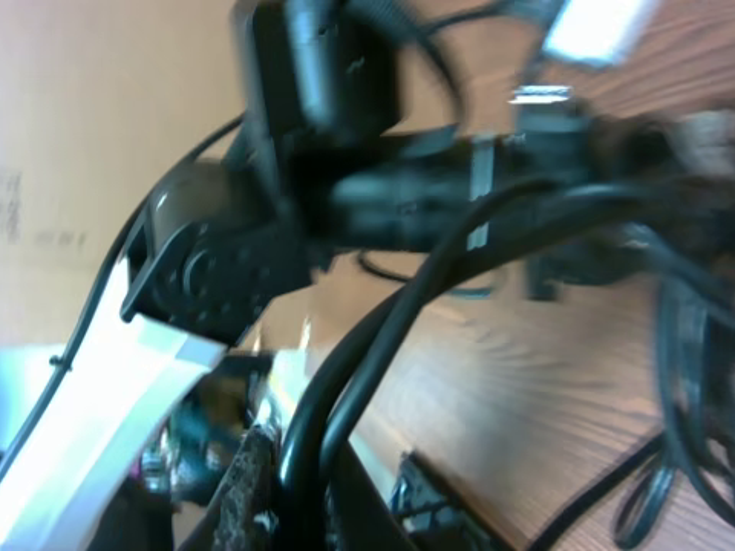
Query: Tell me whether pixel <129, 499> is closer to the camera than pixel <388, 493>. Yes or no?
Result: yes
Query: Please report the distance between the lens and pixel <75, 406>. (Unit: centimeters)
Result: Approximately 23.4 cm.
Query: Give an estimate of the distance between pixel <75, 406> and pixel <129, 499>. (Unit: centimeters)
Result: I get 13.4 cm.
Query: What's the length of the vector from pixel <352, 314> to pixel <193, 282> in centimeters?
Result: Just about 65.3 cm.
